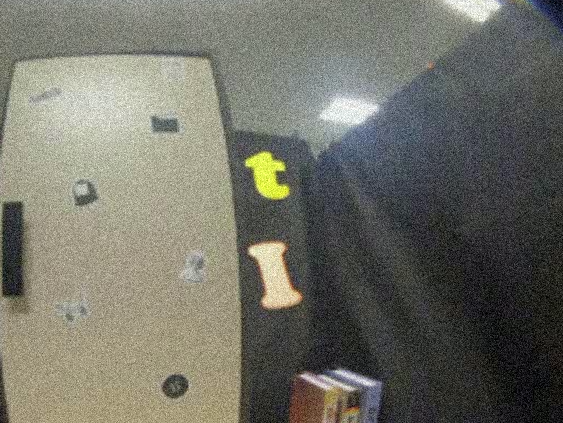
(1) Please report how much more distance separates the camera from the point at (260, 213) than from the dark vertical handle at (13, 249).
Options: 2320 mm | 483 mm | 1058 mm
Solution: 1058 mm
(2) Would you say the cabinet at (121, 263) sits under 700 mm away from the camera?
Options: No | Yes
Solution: Yes
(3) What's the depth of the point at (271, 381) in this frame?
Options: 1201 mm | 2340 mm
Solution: 1201 mm
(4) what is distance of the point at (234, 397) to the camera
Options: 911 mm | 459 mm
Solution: 459 mm
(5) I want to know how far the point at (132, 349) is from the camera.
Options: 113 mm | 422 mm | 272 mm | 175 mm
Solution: 422 mm
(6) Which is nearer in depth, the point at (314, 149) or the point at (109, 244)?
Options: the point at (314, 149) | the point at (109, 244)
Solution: the point at (109, 244)
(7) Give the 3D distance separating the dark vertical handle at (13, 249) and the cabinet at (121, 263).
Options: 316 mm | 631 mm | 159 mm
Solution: 159 mm
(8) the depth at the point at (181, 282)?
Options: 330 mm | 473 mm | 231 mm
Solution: 473 mm
